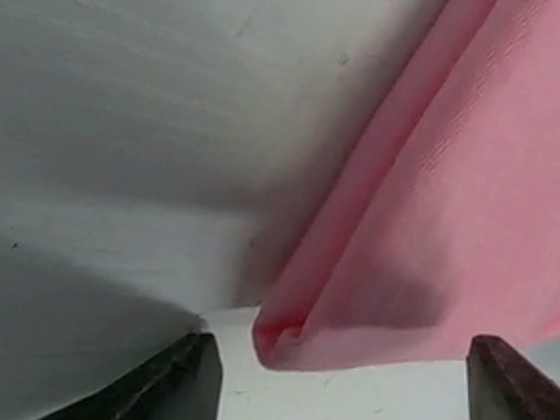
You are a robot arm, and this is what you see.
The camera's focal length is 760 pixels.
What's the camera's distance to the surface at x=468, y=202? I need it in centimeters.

14.6 centimeters

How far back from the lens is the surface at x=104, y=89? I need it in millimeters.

103 millimeters

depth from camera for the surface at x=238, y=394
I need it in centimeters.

17.4 centimeters

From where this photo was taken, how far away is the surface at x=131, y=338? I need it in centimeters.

13.9 centimeters

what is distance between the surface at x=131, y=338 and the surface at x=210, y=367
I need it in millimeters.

17 millimeters

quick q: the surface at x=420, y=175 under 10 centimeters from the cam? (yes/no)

no

